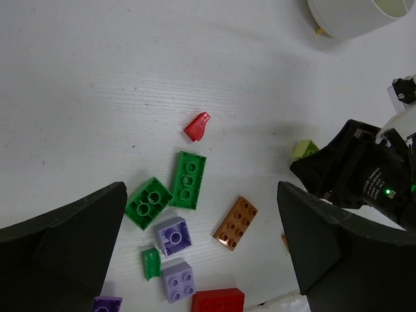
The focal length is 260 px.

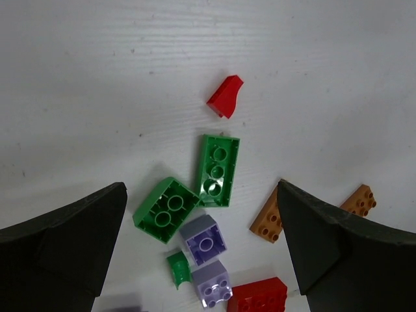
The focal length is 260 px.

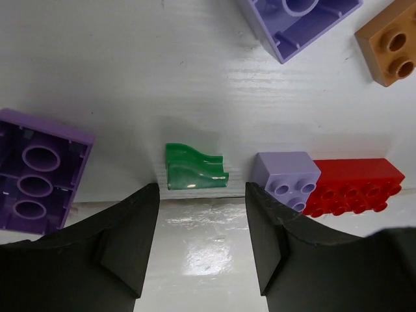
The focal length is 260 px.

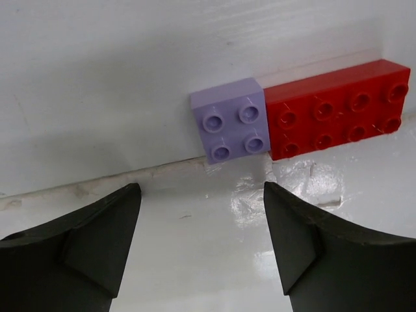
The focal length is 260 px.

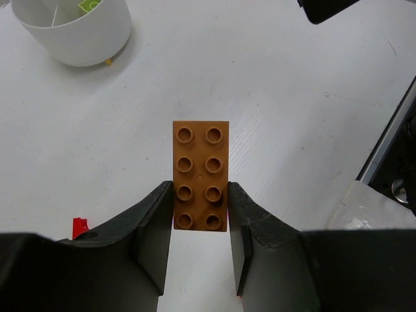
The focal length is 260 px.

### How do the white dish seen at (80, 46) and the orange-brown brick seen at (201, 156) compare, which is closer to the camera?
The orange-brown brick

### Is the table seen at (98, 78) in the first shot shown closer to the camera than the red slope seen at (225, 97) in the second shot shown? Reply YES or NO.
NO

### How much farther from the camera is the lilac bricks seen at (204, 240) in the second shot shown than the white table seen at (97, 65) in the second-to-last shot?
11.5 cm

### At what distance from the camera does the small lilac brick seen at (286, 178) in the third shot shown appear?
13.9 cm

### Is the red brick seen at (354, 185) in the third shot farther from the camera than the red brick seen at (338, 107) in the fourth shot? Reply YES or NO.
YES

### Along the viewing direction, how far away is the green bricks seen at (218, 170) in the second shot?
22.7 cm

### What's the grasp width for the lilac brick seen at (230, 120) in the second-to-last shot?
3.1 cm

